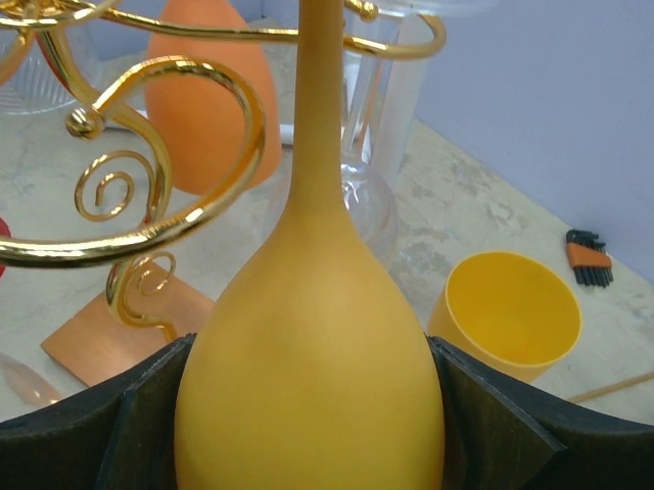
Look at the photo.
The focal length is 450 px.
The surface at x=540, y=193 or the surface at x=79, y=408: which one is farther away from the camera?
The surface at x=540, y=193.
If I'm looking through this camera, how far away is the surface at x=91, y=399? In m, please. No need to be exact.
0.08 metres.
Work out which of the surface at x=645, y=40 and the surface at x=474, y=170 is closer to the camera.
The surface at x=645, y=40.
